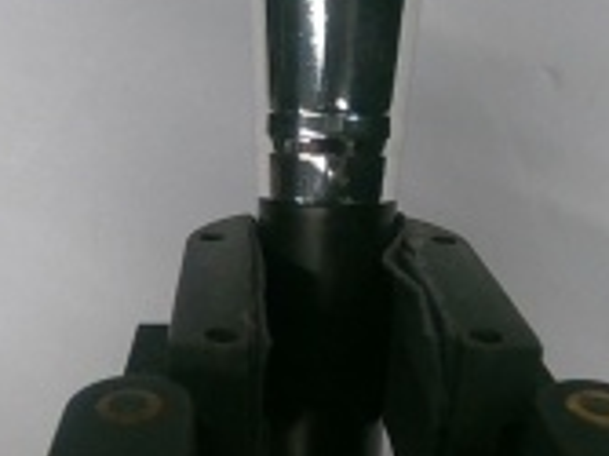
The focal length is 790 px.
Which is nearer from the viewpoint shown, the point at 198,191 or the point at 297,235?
the point at 297,235

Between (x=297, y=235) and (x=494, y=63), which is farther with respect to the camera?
(x=494, y=63)

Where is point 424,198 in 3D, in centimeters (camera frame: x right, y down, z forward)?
(2.3, -0.5, 15.6)

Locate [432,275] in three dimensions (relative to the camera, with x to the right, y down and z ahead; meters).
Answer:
(0.012, 0.005, 0.079)

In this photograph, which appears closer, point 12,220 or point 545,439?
point 545,439

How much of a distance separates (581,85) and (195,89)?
0.076 m

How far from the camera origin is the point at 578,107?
0.156 metres

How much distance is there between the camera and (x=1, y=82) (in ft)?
0.546

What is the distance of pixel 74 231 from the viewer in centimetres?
16.0

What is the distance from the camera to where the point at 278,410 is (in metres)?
0.085

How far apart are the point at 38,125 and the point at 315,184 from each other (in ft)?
0.336

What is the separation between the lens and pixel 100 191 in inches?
6.33

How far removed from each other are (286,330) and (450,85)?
90 millimetres

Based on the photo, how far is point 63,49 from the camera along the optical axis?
16.6 centimetres

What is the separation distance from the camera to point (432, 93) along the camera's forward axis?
159mm

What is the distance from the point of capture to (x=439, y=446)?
0.071 metres

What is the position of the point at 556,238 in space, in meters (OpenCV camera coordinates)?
(0.047, 0.002, 0.153)

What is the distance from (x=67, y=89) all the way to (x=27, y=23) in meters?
0.018

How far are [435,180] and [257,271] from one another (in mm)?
84

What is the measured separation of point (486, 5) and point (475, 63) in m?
0.012

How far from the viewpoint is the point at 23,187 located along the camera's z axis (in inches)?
6.39
